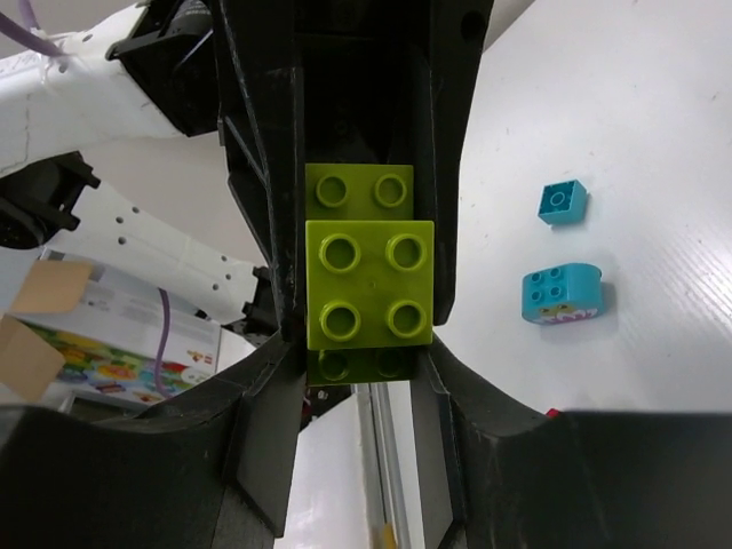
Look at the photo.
Is pixel (544,334) or is the lime green lego at pixel (370,280) the farther one from the camera?
pixel (544,334)
Is pixel (516,459) or is pixel (550,28) the farther one from the camera?
pixel (550,28)
Is pixel (613,65) or is pixel (701,78) the farther one from the camera?
pixel (613,65)
Is pixel (701,215) or is pixel (150,416) the farther one from the camera?
pixel (701,215)
